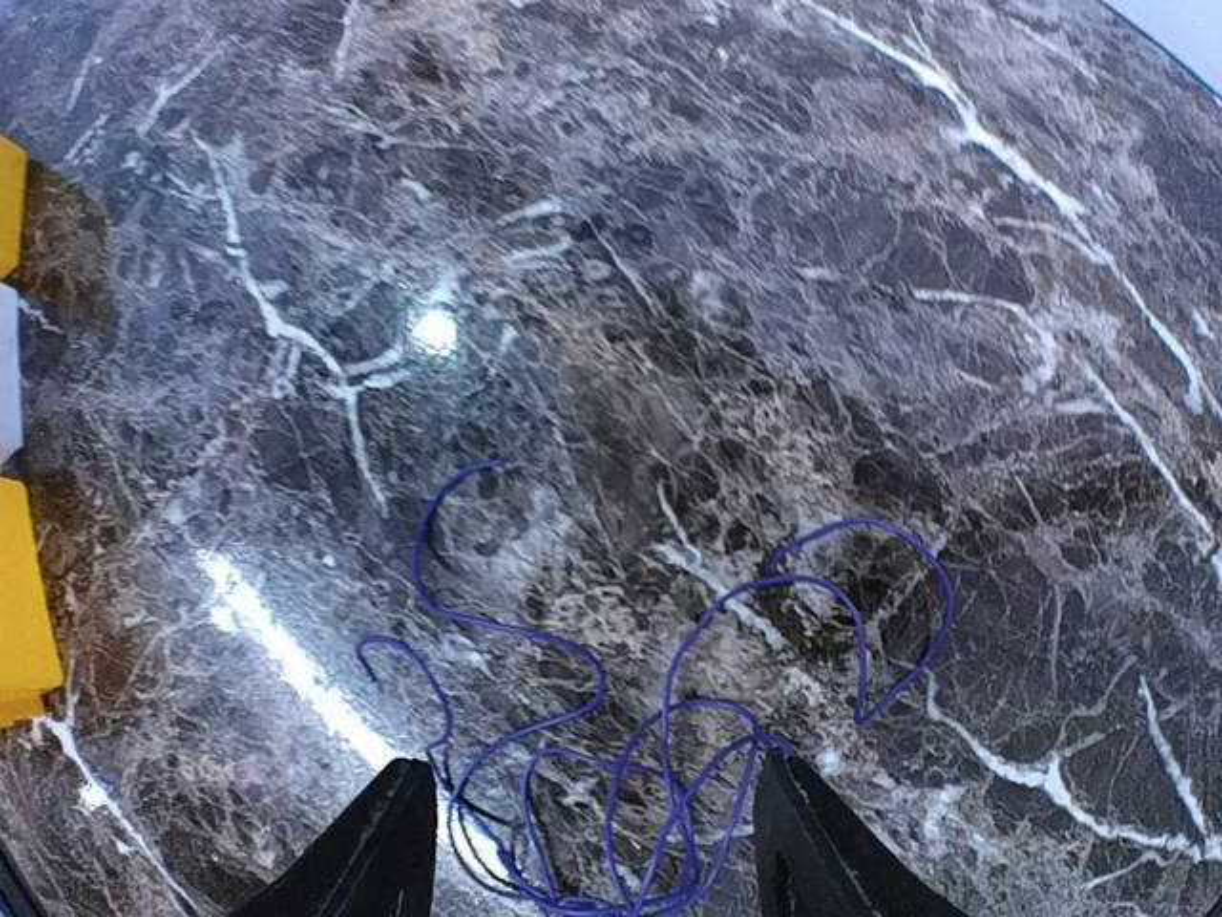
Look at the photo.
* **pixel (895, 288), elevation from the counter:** 0 cm
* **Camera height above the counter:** 19 cm
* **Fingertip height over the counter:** 9 cm
